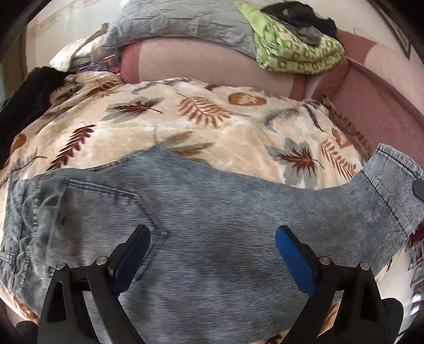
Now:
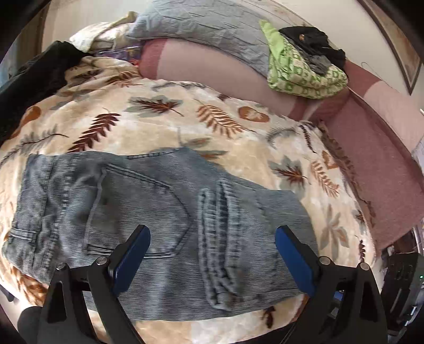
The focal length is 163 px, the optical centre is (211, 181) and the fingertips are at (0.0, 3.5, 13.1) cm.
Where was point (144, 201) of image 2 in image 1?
[104, 216]
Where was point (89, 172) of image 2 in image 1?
[53, 191]
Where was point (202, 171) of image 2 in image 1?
[177, 171]
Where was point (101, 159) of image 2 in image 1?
[63, 176]
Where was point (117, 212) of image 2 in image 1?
[76, 231]
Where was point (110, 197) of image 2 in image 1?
[68, 216]
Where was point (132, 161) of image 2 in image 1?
[95, 172]
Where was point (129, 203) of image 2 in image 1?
[87, 221]
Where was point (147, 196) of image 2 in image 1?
[107, 210]
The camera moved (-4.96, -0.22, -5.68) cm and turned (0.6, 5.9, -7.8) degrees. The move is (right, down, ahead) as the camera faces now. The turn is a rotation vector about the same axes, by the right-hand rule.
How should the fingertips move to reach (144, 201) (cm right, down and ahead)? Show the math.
In image 1: (104, 216)
Lens distortion: too large to triangulate
Estimated depth ≈ 18.5 cm
Right of the camera ≈ -8.1 cm
Down from the camera ≈ 2.4 cm
From the fingertips = (right, down, depth) - fingertips = (-8.1, 2.4, 18.5) - (0.0, 3.5, 13.1) = (-8.1, -1.1, 5.4) cm
If I closed now, would that point be between the fingertips? no
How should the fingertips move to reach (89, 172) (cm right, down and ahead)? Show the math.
In image 1: (53, 191)
Lens distortion: too large to triangulate
Estimated depth ≈ 15.8 cm
Right of the camera ≈ -14.9 cm
Down from the camera ≈ -1.1 cm
From the fingertips = (right, down, depth) - fingertips = (-14.9, -1.1, 15.8) - (0.0, 3.5, 13.1) = (-14.9, -4.6, 2.7) cm
If I closed now, would that point be between the fingertips? no
